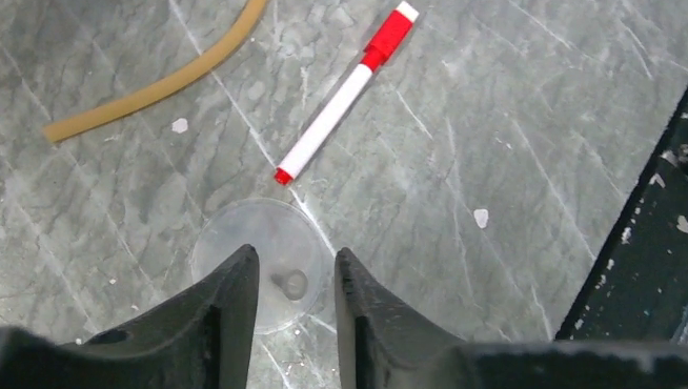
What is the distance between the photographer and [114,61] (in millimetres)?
201

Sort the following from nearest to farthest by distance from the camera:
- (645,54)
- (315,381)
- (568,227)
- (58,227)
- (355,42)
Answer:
(58,227)
(315,381)
(355,42)
(568,227)
(645,54)

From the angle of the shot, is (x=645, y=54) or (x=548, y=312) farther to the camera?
(x=645, y=54)

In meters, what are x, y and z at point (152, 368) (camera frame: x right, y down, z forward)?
(-0.022, 0.020, 0.049)

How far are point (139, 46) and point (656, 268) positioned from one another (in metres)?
0.306

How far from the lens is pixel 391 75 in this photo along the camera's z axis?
0.784 feet

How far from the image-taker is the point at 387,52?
227mm

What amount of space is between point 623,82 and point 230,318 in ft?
0.929

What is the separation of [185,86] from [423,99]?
0.395ft

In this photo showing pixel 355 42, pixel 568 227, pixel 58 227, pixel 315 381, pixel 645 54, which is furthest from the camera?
pixel 645 54

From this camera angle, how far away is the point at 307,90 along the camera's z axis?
0.225 metres

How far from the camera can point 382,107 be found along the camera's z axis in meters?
0.236

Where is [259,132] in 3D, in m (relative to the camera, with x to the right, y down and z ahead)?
(-0.041, -0.029, 0.216)

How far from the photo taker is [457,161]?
245 millimetres

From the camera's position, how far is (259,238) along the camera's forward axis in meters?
0.211

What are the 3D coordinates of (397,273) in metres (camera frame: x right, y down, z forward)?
(0.026, 0.040, 0.229)

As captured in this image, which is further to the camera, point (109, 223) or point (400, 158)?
point (400, 158)

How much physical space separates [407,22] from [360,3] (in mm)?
28

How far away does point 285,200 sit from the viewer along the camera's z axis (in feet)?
0.711

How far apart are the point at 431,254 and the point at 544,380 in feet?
0.673

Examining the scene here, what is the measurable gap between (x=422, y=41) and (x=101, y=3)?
0.522ft

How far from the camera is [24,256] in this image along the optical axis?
0.600 feet

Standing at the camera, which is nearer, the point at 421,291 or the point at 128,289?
the point at 128,289
